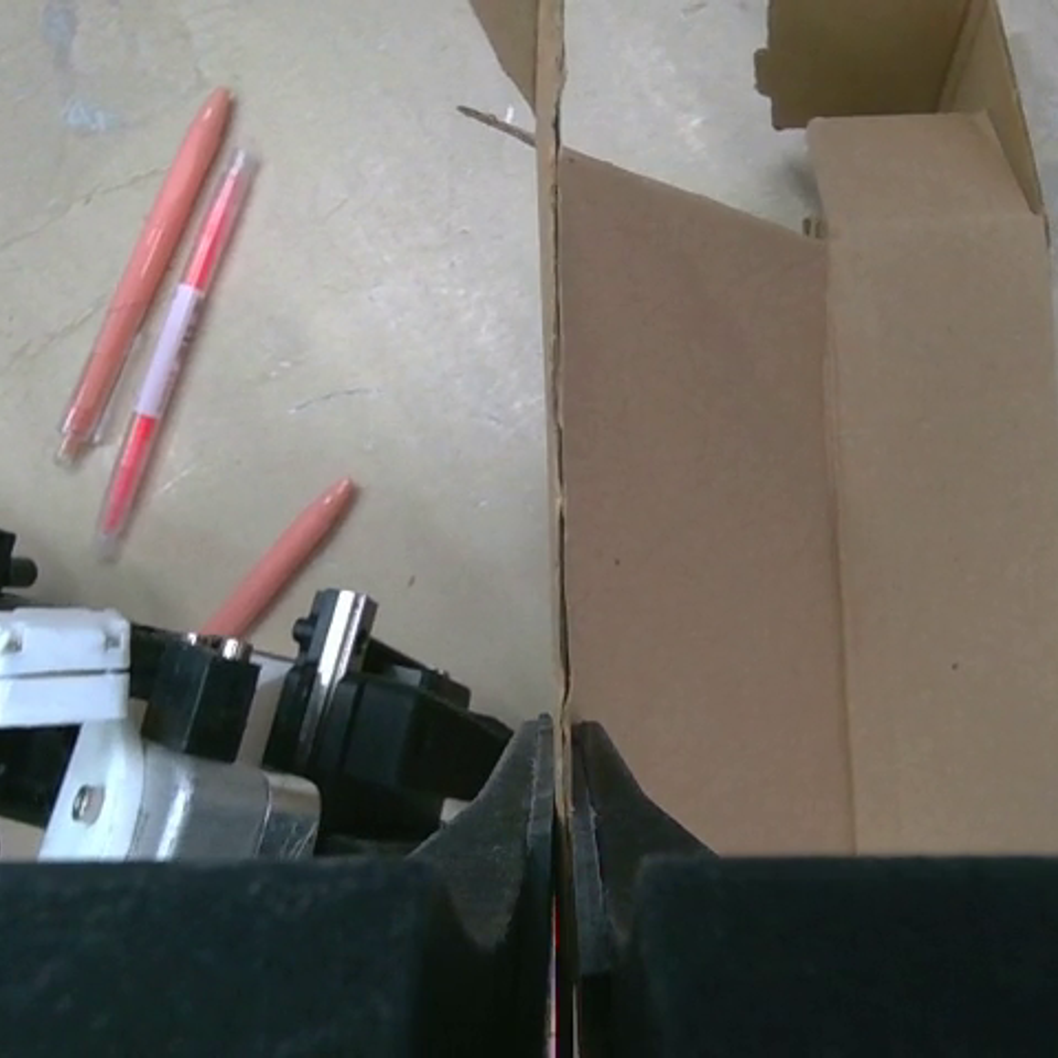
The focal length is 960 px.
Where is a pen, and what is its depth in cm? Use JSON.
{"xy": [166, 219], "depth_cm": 34.3}
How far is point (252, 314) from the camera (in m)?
0.345
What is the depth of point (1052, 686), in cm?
24.2
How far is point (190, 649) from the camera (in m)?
0.149
